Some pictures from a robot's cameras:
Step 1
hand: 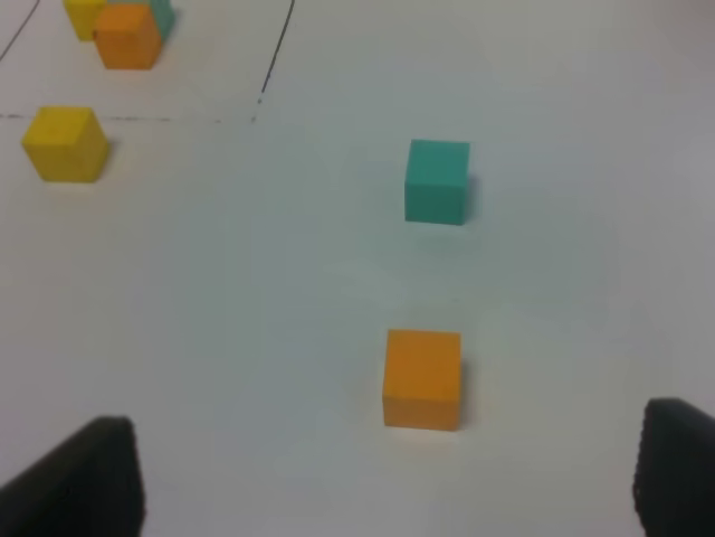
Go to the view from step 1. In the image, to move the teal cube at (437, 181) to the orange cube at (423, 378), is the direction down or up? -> down
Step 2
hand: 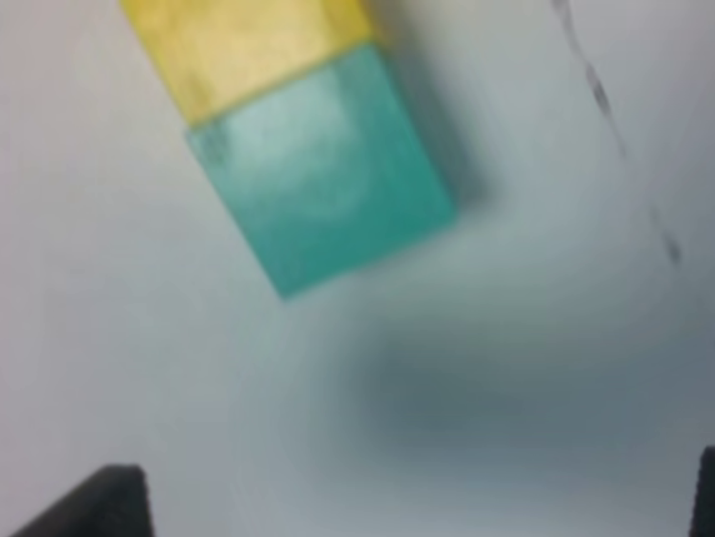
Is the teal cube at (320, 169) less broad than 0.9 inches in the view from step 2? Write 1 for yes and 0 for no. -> 0
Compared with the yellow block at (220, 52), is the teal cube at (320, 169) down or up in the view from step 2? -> down
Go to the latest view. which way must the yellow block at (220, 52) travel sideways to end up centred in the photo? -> right
